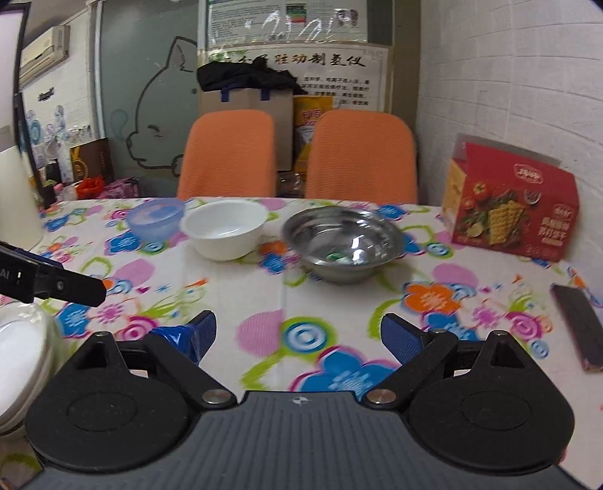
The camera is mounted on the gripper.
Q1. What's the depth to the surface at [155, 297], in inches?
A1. 11.6

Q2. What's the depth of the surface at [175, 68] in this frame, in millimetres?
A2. 1229

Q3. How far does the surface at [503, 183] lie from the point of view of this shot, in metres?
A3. 0.332

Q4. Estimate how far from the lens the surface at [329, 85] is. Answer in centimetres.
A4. 121.6

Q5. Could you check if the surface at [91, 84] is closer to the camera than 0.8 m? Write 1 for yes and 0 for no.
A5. 0

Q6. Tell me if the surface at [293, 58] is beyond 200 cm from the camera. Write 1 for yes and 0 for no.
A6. 0

